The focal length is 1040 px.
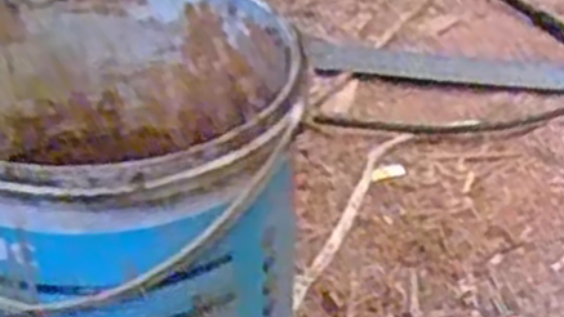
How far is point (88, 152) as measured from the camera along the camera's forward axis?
58.9 centimetres

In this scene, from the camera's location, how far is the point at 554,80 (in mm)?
855

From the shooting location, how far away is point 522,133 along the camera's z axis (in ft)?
2.574

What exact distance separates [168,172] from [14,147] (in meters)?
0.199

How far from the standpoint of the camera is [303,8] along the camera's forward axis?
92.7 cm

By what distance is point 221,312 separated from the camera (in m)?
0.457

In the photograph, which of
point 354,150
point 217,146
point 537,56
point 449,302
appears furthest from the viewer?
point 537,56

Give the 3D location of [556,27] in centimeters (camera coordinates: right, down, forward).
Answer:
(25.1, -12.0, 94.0)

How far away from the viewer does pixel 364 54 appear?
2.837 ft

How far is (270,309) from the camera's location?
0.489 meters

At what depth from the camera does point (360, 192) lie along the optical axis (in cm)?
69.2

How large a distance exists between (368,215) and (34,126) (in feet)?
0.727

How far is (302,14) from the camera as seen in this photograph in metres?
0.912

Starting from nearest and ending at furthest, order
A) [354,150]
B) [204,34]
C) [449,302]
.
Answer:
[204,34] → [449,302] → [354,150]

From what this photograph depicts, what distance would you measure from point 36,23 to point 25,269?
0.544 feet

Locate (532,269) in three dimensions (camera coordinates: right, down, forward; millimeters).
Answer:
(158, 71, 647)

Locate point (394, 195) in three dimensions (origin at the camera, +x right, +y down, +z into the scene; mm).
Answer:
(76, 25, 698)

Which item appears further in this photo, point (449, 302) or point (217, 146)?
point (449, 302)

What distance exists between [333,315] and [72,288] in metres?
0.218

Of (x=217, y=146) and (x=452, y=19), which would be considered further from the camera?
(x=452, y=19)

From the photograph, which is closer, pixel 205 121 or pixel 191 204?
pixel 191 204

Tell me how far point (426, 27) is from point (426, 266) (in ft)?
1.202

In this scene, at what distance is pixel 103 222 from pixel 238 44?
164 mm
